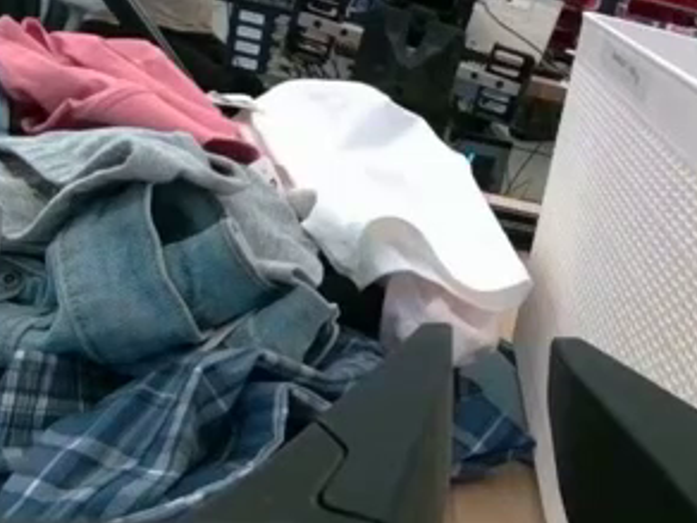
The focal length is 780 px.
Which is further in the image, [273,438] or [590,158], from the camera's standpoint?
[590,158]

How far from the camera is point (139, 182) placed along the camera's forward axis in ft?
0.98

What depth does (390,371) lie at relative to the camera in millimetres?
91

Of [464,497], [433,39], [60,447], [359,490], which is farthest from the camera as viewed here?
[433,39]

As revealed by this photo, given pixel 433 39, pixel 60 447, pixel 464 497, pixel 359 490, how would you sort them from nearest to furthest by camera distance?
pixel 359 490 → pixel 60 447 → pixel 464 497 → pixel 433 39

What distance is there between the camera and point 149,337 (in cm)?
27.6

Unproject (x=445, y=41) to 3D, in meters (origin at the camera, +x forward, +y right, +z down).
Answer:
(0.548, 0.070, -0.158)

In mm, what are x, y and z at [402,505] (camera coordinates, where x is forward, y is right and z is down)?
(68, 5, 21)

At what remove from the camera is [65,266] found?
292 millimetres

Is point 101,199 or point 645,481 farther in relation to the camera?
point 101,199

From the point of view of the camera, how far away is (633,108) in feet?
1.07

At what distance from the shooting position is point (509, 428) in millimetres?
381

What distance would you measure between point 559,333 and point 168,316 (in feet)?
0.69

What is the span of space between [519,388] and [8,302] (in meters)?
0.28

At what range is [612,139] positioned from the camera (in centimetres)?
35.1

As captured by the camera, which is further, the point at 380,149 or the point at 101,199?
the point at 380,149

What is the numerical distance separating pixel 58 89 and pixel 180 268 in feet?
0.46

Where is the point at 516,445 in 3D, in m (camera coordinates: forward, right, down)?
(0.378, 0.084, 0.091)

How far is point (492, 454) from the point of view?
0.37 meters

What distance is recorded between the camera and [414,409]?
8.0 centimetres

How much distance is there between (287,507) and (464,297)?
11.66 inches

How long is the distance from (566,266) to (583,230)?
1.12 inches

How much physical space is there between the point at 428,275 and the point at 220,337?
10.8 centimetres
